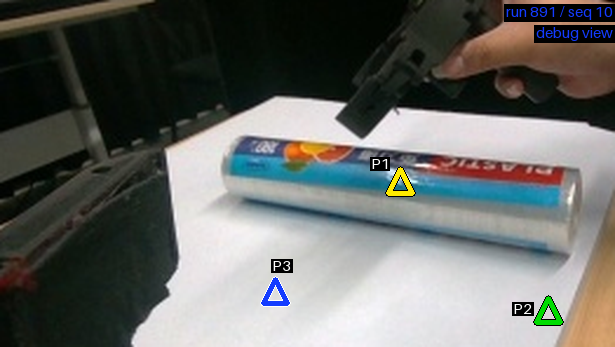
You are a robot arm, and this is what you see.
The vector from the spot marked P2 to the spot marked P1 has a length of 13.7 cm.
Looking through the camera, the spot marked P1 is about 38.0 cm away.
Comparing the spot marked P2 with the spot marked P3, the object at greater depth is the spot marked P3.
